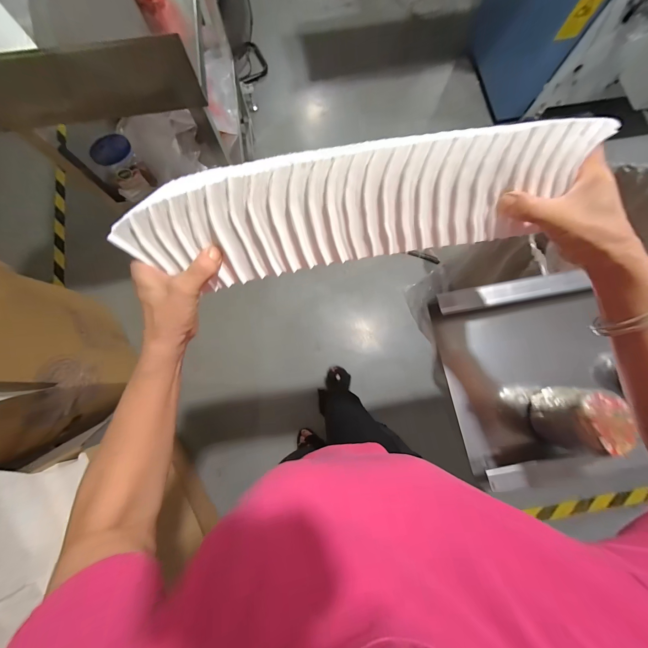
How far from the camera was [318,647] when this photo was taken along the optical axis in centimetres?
13.6

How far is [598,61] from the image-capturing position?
51.51 inches

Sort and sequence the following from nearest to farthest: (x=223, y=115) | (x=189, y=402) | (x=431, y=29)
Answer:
(x=223, y=115)
(x=189, y=402)
(x=431, y=29)

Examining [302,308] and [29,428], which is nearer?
[29,428]

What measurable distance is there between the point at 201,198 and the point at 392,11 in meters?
2.291

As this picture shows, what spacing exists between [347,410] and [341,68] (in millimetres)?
2211

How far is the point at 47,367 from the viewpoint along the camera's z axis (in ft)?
2.874

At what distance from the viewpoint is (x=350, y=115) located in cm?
198.8

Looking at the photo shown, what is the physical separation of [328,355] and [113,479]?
4.429 ft

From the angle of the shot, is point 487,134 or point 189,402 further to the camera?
point 189,402

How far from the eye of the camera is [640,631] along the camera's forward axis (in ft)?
0.463

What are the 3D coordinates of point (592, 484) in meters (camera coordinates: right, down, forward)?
(0.374, 0.223, 0.380)

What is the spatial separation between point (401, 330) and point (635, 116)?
6.503ft

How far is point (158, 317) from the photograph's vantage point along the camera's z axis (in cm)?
26.9

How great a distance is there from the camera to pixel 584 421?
375 millimetres

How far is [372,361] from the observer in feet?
5.083

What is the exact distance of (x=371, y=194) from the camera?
0.261m

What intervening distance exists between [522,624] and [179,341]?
1.062 feet

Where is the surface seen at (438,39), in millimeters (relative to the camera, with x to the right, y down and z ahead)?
(700, -1743, 1674)

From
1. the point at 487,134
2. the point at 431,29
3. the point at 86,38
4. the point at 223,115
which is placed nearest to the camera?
the point at 487,134

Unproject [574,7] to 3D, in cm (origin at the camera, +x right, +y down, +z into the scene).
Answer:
(99.3, -125.4, 108.3)

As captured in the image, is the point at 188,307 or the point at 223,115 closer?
the point at 188,307

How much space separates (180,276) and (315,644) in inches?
10.98
